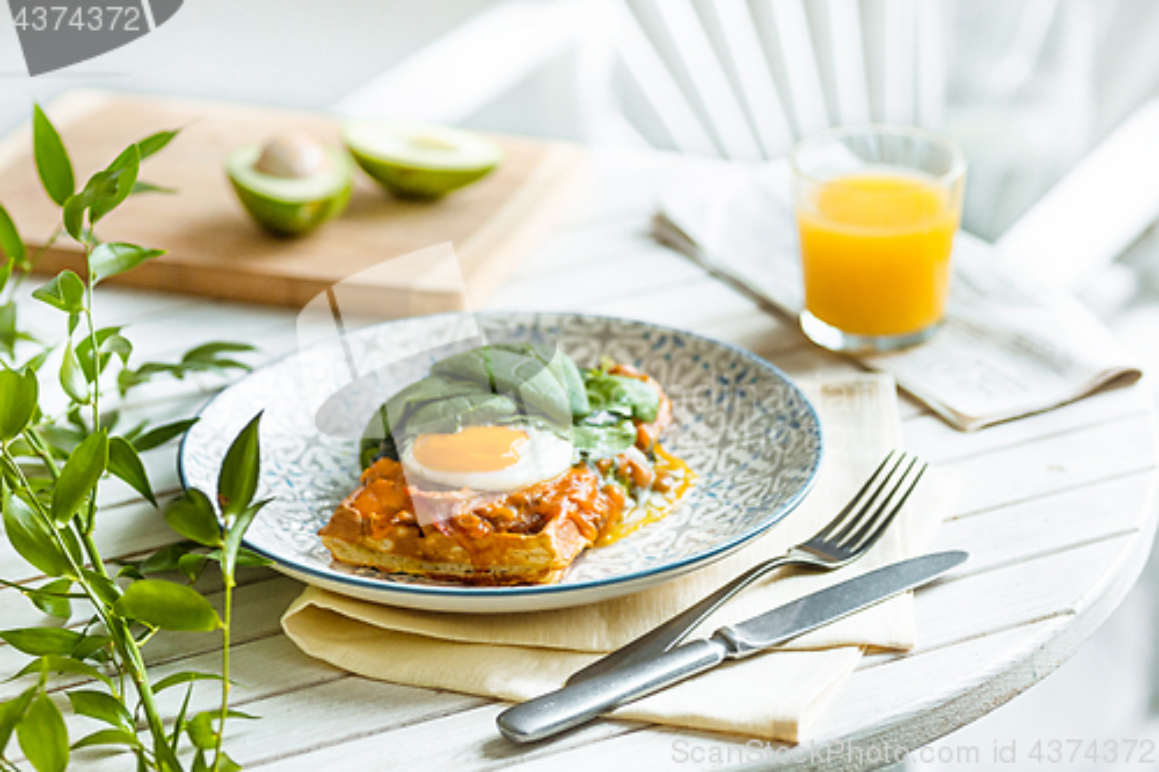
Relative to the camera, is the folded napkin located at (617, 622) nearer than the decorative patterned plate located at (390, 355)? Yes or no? Yes.
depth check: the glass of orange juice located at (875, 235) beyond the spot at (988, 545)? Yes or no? Yes.
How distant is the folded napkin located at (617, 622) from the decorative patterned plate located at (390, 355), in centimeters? 20.8 cm.
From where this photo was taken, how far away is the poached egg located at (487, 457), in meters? 0.682 m.
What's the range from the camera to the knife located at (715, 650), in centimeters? 62.4 cm.
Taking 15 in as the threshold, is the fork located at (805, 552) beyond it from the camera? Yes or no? Yes.
